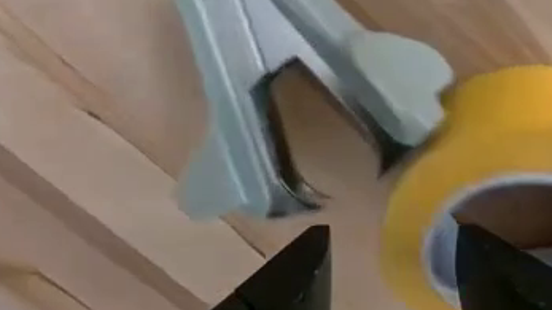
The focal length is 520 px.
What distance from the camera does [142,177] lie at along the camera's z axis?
6.21 inches

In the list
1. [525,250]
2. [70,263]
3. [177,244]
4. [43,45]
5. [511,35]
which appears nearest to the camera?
[511,35]

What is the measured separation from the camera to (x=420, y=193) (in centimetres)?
9.5

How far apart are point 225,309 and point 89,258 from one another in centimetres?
13.4

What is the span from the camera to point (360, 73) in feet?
0.315

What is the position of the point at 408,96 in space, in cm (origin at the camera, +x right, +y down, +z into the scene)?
(2.5, -1.1, 9.5)

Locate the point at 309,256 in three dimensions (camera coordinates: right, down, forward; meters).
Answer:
(0.006, 0.017, 0.088)

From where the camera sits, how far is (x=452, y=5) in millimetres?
98

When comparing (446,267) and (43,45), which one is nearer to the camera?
(446,267)

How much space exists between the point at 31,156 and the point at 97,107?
0.037 metres

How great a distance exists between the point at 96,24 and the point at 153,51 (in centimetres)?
1.5

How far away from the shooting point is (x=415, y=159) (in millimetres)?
95

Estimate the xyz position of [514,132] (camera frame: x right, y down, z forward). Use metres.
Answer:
(0.041, -0.004, 0.083)

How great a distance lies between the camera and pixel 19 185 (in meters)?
0.181

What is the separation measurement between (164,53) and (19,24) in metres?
0.041

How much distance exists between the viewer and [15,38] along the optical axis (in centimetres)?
14.5

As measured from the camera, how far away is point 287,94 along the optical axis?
120mm

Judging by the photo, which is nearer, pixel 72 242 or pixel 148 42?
pixel 148 42

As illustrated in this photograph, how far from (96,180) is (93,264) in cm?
4.2

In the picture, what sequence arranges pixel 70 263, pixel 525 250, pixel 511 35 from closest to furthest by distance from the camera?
pixel 511 35
pixel 525 250
pixel 70 263

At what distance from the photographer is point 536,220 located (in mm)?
113

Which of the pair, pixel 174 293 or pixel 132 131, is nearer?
pixel 132 131
